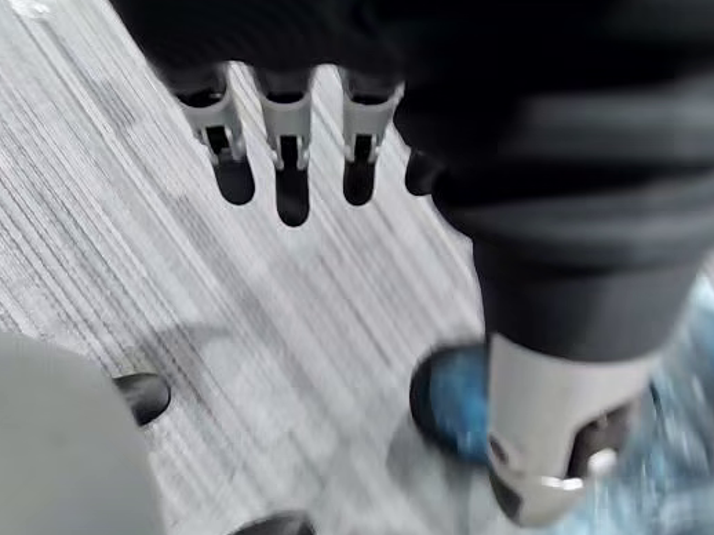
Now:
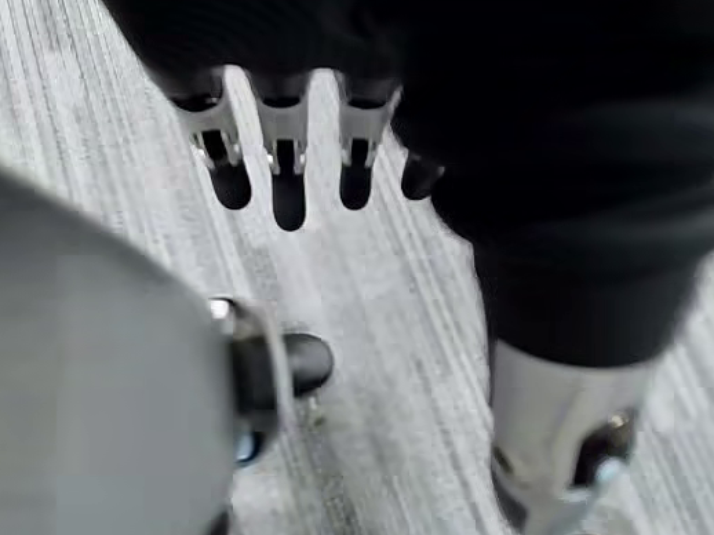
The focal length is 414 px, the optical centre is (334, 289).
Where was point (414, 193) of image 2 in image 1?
on the gripper
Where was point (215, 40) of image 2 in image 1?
on the gripper
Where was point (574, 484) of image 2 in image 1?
on the gripper
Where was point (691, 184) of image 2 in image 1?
on the gripper
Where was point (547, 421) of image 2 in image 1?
moved
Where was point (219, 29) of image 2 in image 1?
on the gripper
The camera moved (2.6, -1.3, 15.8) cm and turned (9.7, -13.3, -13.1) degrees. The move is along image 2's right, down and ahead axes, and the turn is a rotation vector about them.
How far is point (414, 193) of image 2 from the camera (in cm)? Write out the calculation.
In image 1: it moves with the camera, so can't triangulate
Depth ≈ 16.4 cm
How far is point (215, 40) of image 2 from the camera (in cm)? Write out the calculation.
In image 1: it moves with the camera, so can't triangulate
Depth ≈ 6.5 cm
